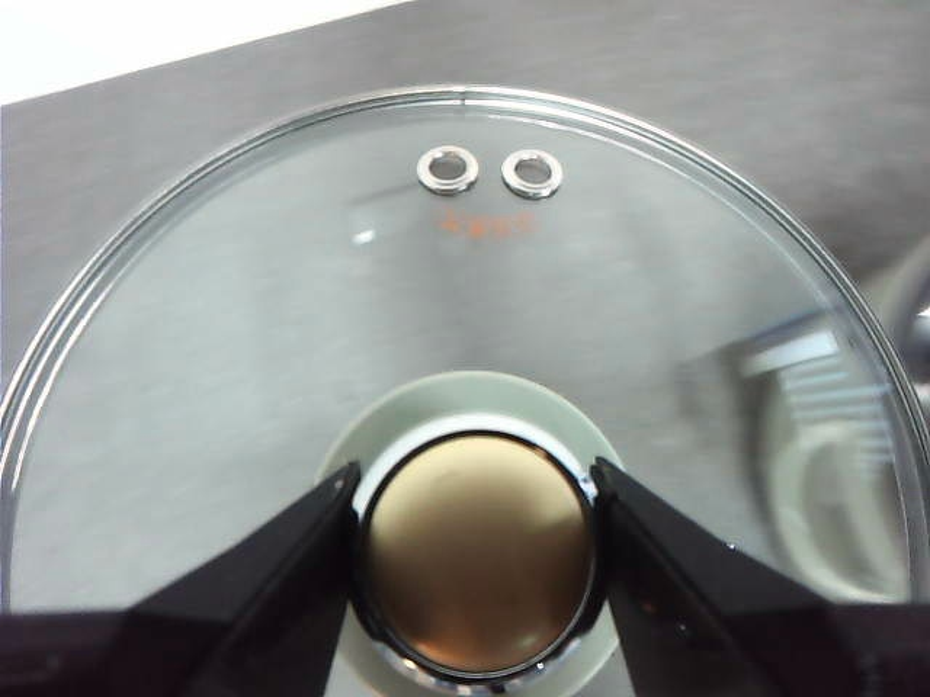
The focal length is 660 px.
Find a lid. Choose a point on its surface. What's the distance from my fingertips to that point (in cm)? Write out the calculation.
Where the fingertips would meet: at (475, 482), depth ~ 13.3 cm
Lid: at (301, 279), depth ~ 45.5 cm
Forward = object depth - fingertip depth = 45.5 - 13.3 = 32.2 cm
Right of the fingertips ~ -12.0 cm
Down from the fingertips ~ -7.5 cm
Total distance = sqrt(forward**2 + right**2 + down**2) = sqrt(32.2**2 + (-12.0)**2 + (-7.5)**2) = 35.2 cm
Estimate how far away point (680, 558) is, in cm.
8.9
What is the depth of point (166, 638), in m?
0.062
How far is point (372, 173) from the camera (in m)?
0.475
